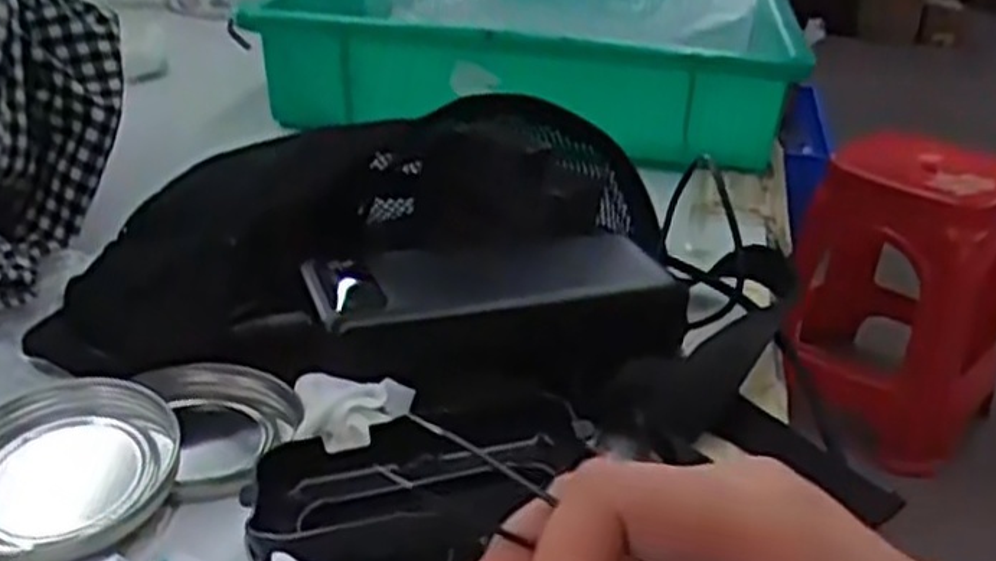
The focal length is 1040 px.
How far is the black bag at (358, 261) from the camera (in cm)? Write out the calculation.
Edges: (28, 329), (675, 351)
Actual span ~ 28.8 cm
Span in the image = sqrt((675 - 28)**2 + (351 - 329)**2) = 647 px
Depth = focal length * actual span / span in the image = 1040 * 28.8 / 647 = 46.3 cm
